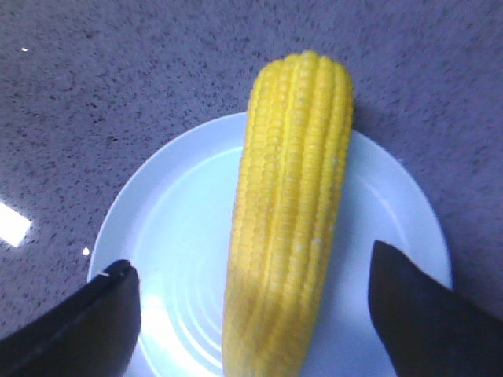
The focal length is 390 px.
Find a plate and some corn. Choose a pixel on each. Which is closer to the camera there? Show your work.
Plate: pixel (167, 224), depth ≈ 23.0 cm
Corn: pixel (301, 98), depth ≈ 16.7 cm
Comparison: 16.7 < 23.0
Closer: corn
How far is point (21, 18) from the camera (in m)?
0.320
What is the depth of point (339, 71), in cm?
17.2
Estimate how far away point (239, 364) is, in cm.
16.9
